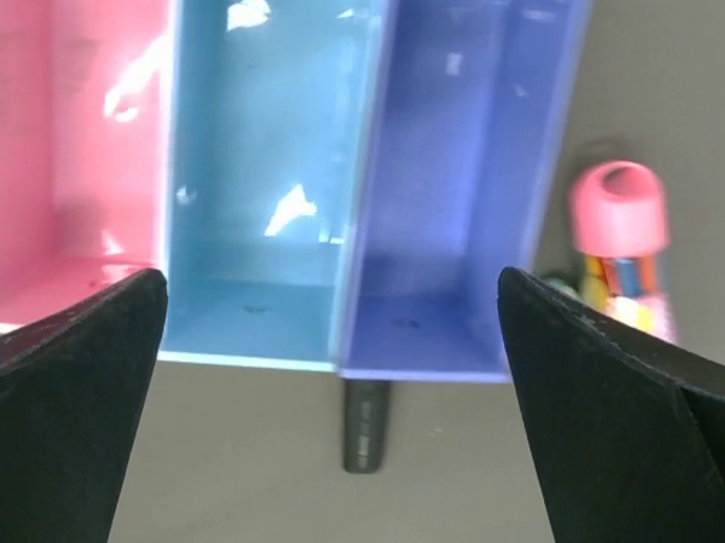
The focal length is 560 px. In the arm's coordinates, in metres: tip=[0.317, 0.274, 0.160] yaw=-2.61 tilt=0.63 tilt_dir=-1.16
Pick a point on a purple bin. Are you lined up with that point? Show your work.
Purple bin: at (466, 158)
Spot straight below the gripper: (310, 175)
Gap right in the image ≈ 0.080 m
Gap up in the image ≈ 0.008 m
Image right, in the arm's axes = (cos(yaw), sin(yaw)) = (cos(-2.61), sin(-2.61)) = (-0.862, -0.507)
Image up, in the arm's axes = (-sin(yaw), cos(yaw)) = (0.507, -0.862)
Move = gap right * image right + gap up * image up = 0.080 * (-0.862, -0.507) + 0.008 * (0.507, -0.862) = (-0.065, -0.047) m
Goal = tip + move = (0.317, 0.274) + (-0.065, -0.047) = (0.252, 0.227) m
Distance to move = sqrt((-0.065)^2 + (-0.047)^2) = 0.080 m
Lined up (within 0.02 m)? 0.080 >= 0.02, so no
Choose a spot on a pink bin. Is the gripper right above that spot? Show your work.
Pink bin: at (60, 117)
Spot straight below the gripper: (310, 175)
Gap right in the image ≈ -0.122 m
Gap up in the image ≈ 0.029 m
Image right, in the arm's axes = (cos(yaw), sin(yaw)) = (cos(-2.61), sin(-2.61)) = (-0.862, -0.507)
Image up, in the arm's axes = (-sin(yaw), cos(yaw)) = (0.507, -0.862)
Move = gap right * image right + gap up * image up = -0.122 * (-0.862, -0.507) + 0.029 * (0.507, -0.862) = (0.120, 0.037) m
Goal = tip + move = (0.317, 0.274) + (0.120, 0.037) = (0.437, 0.311) m
Distance to move = sqrt(0.120^2 + 0.037^2) = 0.126 m
Lined up (within 0.02 m)? 0.126 >= 0.02, so no
